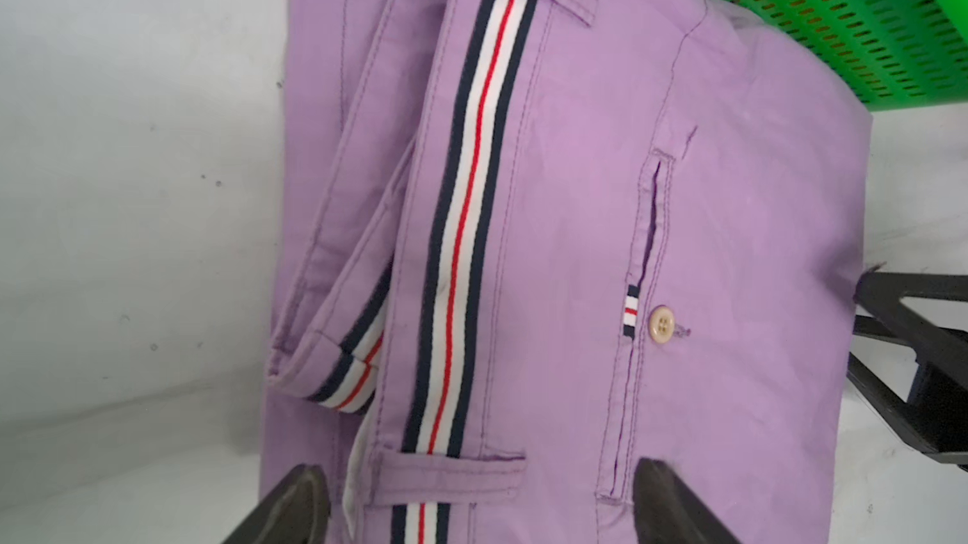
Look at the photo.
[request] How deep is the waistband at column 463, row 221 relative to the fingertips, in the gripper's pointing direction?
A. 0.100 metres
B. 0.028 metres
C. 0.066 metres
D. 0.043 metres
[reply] C
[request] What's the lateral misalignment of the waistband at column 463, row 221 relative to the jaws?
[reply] right 0.003 metres
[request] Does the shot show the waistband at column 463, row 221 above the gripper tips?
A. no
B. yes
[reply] B
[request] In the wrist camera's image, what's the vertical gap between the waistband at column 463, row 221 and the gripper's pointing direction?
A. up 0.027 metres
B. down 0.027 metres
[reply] A
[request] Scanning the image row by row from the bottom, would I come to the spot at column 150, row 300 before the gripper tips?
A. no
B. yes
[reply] A
